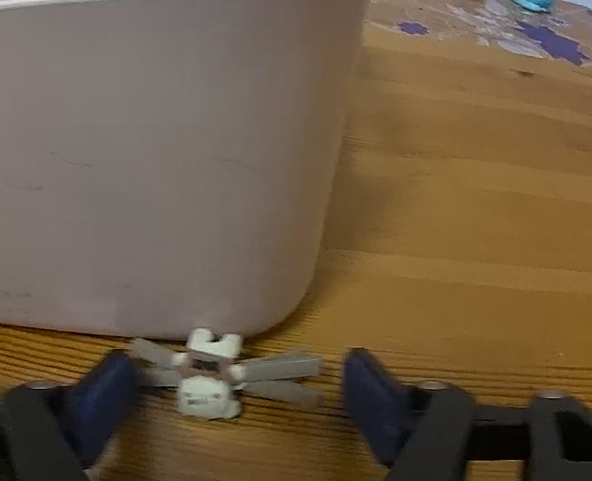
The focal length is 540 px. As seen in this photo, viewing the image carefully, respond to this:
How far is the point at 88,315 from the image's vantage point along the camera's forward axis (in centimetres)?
15.4

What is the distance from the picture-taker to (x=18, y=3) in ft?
0.264

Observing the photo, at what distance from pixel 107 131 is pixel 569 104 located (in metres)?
0.328

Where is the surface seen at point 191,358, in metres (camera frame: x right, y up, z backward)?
(-0.030, -0.034, -0.153)

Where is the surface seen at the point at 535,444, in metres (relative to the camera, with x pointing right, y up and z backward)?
(0.038, -0.031, -0.075)

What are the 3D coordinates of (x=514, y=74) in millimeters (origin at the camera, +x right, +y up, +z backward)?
(157, 117, -352)

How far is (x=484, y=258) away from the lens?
0.713ft

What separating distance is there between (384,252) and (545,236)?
0.081m

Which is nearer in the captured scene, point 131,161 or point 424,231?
point 131,161

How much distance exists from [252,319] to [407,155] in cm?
14.0

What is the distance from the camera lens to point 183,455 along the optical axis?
147 millimetres

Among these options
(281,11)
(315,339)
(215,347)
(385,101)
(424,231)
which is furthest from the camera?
(385,101)

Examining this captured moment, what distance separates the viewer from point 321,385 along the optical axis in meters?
0.169

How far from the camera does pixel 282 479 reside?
145 millimetres

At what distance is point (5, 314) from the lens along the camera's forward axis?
15.6 cm

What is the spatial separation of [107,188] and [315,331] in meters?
0.095

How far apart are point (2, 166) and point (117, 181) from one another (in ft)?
0.089

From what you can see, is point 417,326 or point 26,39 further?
point 417,326

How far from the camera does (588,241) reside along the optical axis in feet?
0.758

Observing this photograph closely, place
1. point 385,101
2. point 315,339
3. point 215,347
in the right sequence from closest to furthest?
1. point 215,347
2. point 315,339
3. point 385,101

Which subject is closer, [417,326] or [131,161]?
[131,161]

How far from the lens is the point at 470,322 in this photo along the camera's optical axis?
0.631 ft
